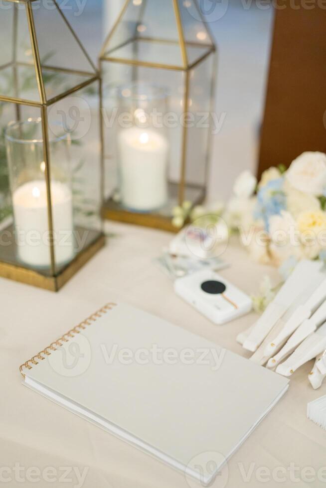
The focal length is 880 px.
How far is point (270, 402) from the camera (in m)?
1.03
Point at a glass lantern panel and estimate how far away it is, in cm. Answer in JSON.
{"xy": [76, 170], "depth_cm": 129.1}
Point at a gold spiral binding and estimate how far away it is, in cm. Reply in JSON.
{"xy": [65, 338], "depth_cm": 110.1}
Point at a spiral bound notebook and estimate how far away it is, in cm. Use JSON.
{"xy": [157, 387], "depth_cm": 103.6}
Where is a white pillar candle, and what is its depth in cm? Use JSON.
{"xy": [39, 222], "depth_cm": 120.5}
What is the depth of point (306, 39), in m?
1.33
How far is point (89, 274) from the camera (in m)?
1.28
